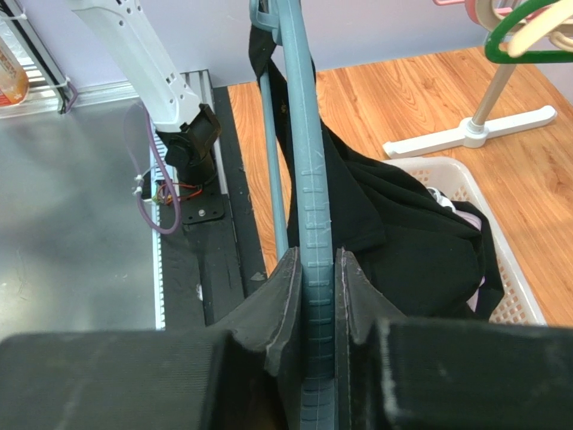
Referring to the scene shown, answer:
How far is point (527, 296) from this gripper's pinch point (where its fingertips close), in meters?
0.415

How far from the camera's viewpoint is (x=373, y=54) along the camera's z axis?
36.23 inches

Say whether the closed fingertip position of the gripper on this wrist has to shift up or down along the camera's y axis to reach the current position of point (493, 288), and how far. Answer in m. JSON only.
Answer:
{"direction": "down", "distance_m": 0.076}

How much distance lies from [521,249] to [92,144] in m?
0.797

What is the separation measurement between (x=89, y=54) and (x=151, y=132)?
0.703ft

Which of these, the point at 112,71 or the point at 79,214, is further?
the point at 112,71

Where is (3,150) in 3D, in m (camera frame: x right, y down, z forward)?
(-0.538, -0.124, 0.776)

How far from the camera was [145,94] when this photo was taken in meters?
0.529

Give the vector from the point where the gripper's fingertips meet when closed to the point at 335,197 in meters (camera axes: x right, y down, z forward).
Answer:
(0.032, -0.032, 0.187)

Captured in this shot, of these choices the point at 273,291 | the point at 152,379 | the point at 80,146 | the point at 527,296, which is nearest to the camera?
the point at 152,379

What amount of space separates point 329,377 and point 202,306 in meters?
0.483

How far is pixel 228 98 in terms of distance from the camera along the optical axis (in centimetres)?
83.2

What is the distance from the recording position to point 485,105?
0.652m

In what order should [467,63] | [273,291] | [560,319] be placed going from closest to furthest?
[273,291], [560,319], [467,63]

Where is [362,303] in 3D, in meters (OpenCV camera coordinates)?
(0.018, 0.021, 0.089)

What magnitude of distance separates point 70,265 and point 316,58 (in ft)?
2.185

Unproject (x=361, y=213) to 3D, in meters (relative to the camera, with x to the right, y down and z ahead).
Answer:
(0.068, -0.001, 0.340)

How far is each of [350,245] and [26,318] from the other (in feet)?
1.661

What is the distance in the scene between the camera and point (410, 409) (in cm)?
3.0

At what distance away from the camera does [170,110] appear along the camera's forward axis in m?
0.539

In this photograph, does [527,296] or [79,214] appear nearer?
[527,296]

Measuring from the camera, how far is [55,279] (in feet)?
2.011

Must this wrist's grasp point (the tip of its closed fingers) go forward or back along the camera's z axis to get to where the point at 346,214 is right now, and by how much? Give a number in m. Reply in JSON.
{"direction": "forward", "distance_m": 0.189}

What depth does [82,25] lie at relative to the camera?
29.56 inches

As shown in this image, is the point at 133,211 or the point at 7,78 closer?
the point at 133,211

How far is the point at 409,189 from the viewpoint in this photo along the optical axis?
423mm
